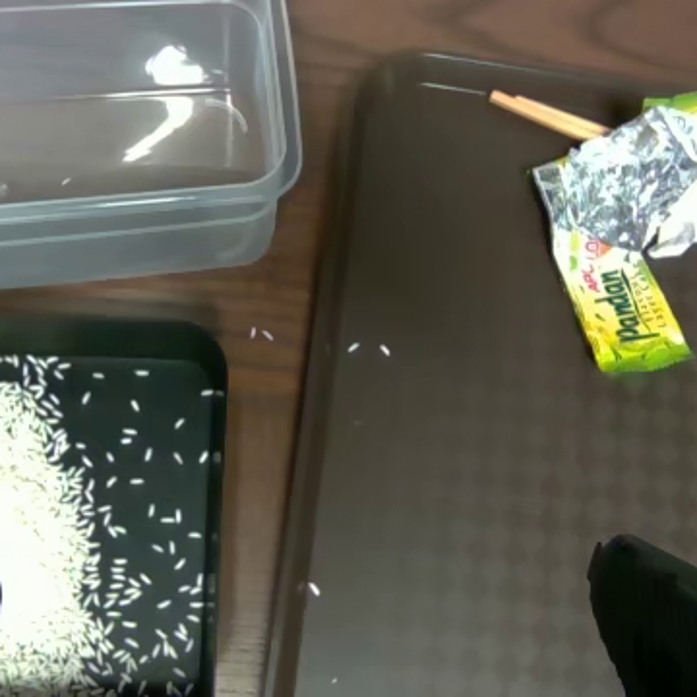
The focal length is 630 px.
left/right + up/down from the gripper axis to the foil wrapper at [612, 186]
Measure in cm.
right: 16.7cm, then up: 0.4cm

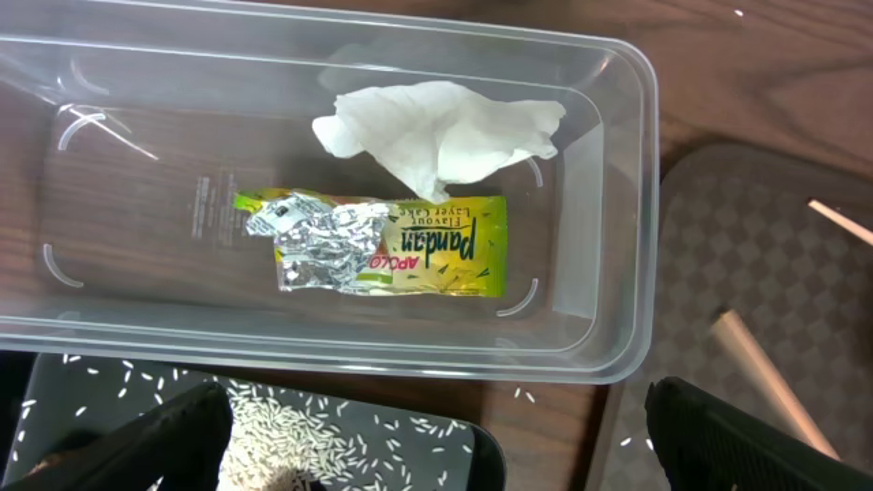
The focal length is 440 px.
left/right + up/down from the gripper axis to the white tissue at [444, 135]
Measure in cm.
right: 0.2cm, then up: 2.8cm

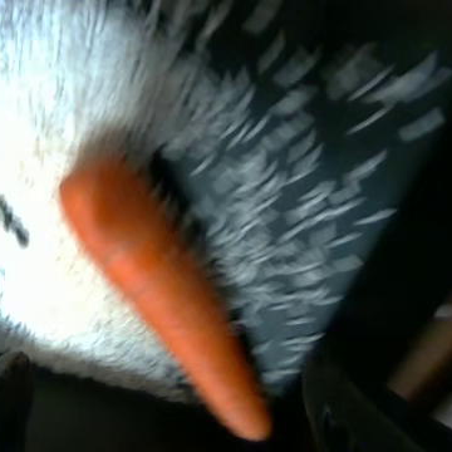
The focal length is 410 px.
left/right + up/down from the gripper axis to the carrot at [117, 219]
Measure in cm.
left: 1.6cm, then up: 1.5cm

